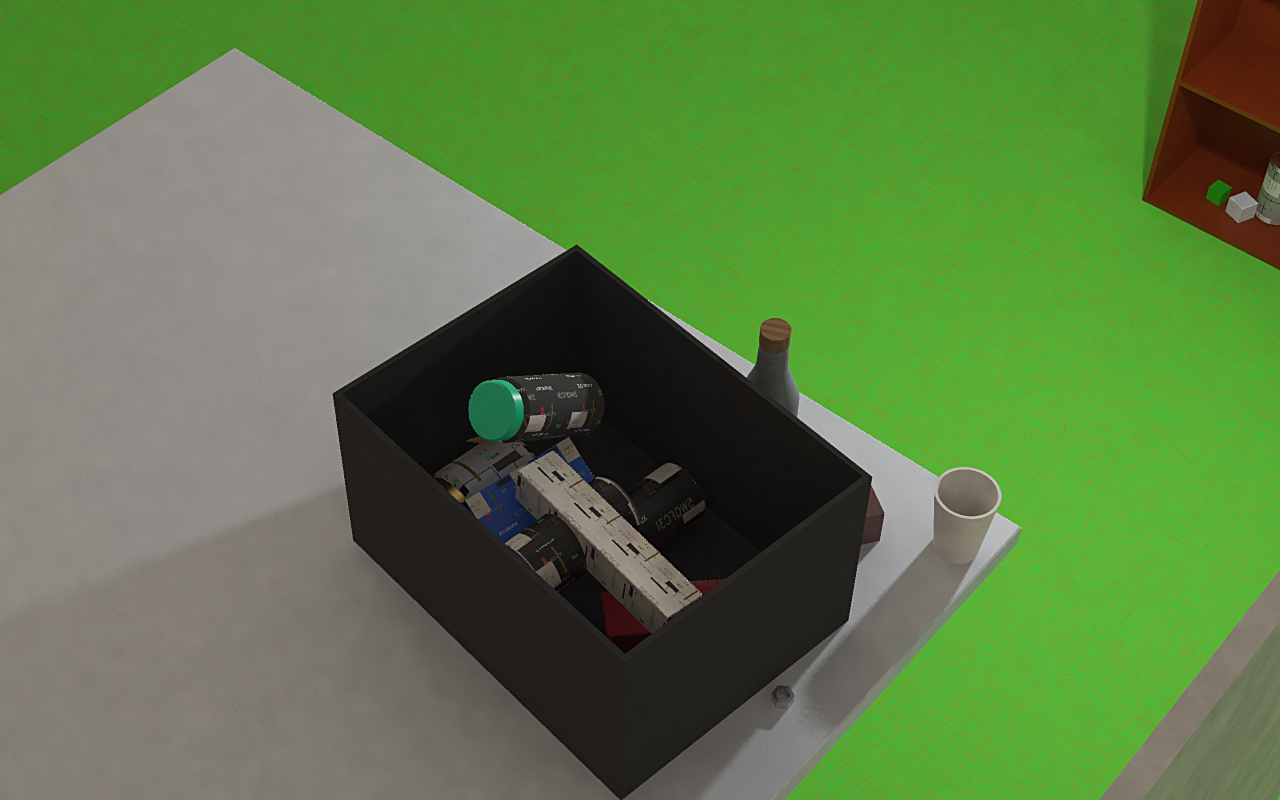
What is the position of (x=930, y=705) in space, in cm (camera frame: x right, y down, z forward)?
(41.4, 43.5, 285.2)

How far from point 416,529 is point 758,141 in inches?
76.56

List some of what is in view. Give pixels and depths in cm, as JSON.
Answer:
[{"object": "jar", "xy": [536, 407], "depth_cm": 181.0}, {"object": "cup", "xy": [963, 512], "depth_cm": 201.3}]

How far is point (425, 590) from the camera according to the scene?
1923 millimetres

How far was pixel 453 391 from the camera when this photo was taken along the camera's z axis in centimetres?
196.9

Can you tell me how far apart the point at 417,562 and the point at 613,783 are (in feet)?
0.932

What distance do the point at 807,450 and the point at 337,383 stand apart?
0.573 meters

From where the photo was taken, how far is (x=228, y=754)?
6.034 ft

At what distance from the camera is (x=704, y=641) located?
1.740 m

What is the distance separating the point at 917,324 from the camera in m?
3.357

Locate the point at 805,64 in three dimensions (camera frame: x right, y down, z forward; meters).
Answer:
(0.315, -0.639, 3.812)

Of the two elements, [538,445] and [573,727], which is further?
[538,445]

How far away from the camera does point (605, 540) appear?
177.9 cm

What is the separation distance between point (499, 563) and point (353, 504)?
26.2 centimetres

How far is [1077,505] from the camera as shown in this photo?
3103mm

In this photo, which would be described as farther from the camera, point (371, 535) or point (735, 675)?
point (371, 535)

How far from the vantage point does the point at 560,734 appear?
1.845 m

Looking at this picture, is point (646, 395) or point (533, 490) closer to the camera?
point (533, 490)
